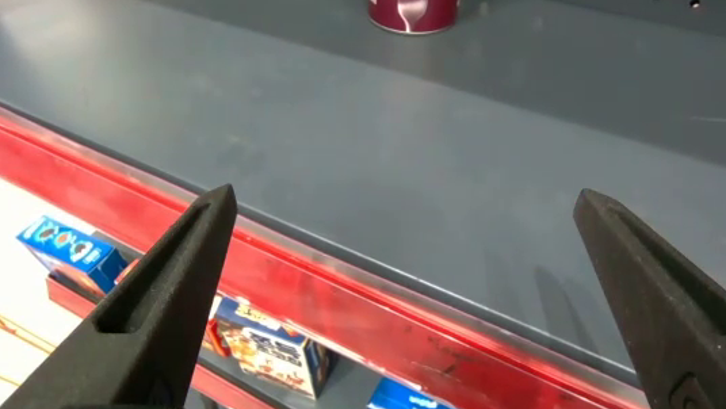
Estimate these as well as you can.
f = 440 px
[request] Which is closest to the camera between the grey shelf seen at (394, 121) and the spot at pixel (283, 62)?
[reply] The grey shelf seen at (394, 121) is closest.
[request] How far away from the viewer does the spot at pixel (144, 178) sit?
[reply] 20.7 cm, roughly.
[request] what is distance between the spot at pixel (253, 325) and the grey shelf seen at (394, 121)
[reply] Around 27.3 cm, point to point.
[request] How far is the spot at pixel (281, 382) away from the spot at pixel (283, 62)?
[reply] Approximately 37.6 cm.
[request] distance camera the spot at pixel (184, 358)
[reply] It's 8.8 cm away.
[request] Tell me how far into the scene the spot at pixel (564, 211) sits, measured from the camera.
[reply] Estimated at 19.6 cm.
